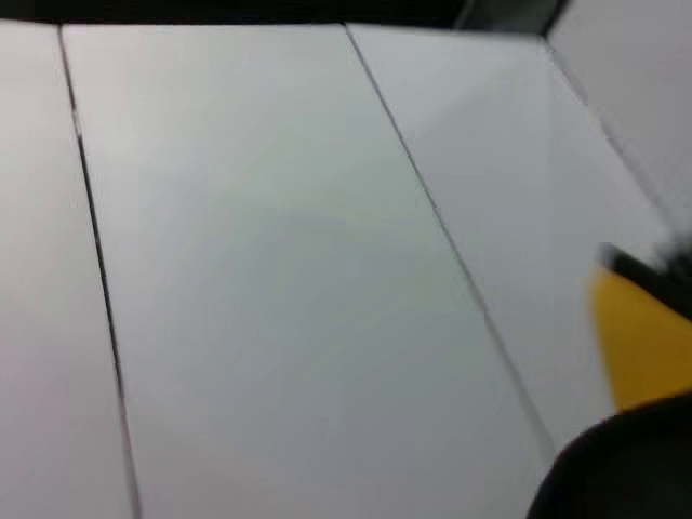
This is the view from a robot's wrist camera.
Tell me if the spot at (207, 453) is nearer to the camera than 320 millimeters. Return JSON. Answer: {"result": false}
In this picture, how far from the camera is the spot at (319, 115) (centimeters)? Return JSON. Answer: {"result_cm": 78.4}
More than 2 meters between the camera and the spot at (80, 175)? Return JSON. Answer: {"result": false}
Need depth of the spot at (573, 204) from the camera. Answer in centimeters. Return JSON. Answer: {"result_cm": 85.0}
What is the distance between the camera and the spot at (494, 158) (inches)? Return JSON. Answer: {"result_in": 33.3}
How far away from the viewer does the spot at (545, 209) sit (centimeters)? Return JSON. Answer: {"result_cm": 82.6}
